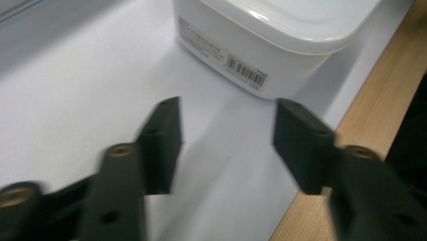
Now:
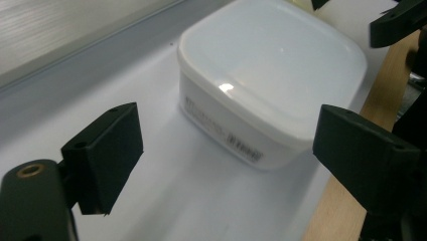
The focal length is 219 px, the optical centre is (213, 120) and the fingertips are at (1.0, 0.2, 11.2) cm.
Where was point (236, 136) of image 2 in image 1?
[235, 56]
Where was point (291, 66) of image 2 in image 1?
out of view
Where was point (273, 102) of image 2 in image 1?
[275, 3]
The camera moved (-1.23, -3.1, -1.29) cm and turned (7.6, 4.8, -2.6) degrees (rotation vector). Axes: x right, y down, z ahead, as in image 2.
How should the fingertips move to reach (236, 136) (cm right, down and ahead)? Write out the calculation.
Match in image 1: (235, 56)
Lens distortion: small
Without the rotation = (235, 56) rotated by (-7.6, -4.8, 2.6) degrees = (218, 87)
Parallax in y = 87 − 136 = -49 px
Pixels from centre = 87 − 120 = -33 px
Depth = (focal length × move down − pixels from centre × move ahead) / parallax = (219 × (-3.1) − (-33) × (-1.29)) / (-49) = (-678.9 − 42.57) / (-49) = -721.47 / (-49) = 14.7 cm
Right of the camera = (x − centre x) × depth / focal length = (236 − 213) × 14.7 / 219 = 1.5 cm
Down from the camera = (y − centre y) × depth / focal length = (136 − 120) × 14.7 / 219 = 1.1 cm
Offset = (right, down, depth) − fingertips = (1.5, 1.1, 14.7) − (1.0, 0.2, 11.2) = (0.5, 0.9, 3.5) cm
Between the fingers? no
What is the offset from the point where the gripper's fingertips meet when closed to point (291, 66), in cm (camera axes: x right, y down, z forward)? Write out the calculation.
Match in image 1: out of view, so can't triangulate
Depth by eye ≈ 14.6 cm
Right of the camera = (x − centre x) × depth / focal length = (291 − 213) × 14.6 / 219 = 5.2 cm
Down from the camera = (y − centre y) × depth / focal length = (66 − 120) × 14.6 / 219 = -3.6 cm
Offset = (right, down, depth) − fingertips = (5.2, -3.6, 14.6) − (1.0, 0.2, 11.2) = (4.2, -3.8, 3.4) cm
Between the fingers? no
